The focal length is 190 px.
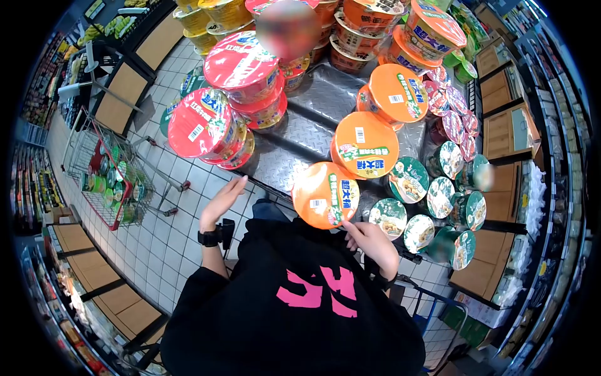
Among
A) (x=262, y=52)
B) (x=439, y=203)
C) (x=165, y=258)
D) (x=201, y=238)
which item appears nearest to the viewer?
(x=262, y=52)

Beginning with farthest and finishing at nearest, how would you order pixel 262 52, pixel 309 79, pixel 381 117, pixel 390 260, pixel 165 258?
pixel 165 258 > pixel 309 79 > pixel 381 117 > pixel 390 260 > pixel 262 52

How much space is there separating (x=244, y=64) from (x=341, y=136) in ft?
0.791

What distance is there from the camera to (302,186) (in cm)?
43.0

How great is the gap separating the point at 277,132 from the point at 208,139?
312 mm

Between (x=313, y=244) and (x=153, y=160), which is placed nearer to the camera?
(x=313, y=244)

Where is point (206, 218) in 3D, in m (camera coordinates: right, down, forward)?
(-0.203, 0.069, 0.358)

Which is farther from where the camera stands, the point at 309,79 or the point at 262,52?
the point at 309,79

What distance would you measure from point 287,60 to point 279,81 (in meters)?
0.084

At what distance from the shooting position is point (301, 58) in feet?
1.394

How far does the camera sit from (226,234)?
1.322 ft

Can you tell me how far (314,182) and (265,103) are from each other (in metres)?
0.208

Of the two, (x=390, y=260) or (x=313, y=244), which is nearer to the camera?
(x=390, y=260)

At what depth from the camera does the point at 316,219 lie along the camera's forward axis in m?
0.418

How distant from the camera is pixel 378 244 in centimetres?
32.9

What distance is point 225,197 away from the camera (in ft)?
1.288

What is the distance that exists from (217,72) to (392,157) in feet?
1.298

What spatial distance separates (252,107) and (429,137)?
655 mm

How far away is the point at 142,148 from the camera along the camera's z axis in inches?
53.37

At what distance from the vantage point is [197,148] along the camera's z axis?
0.318 metres

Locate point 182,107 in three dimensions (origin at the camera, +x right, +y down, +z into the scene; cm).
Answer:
(-25.4, -16.1, 31.7)

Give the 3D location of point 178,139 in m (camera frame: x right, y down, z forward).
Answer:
(-0.250, -0.091, 0.313)

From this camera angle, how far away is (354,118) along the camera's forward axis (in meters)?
0.391
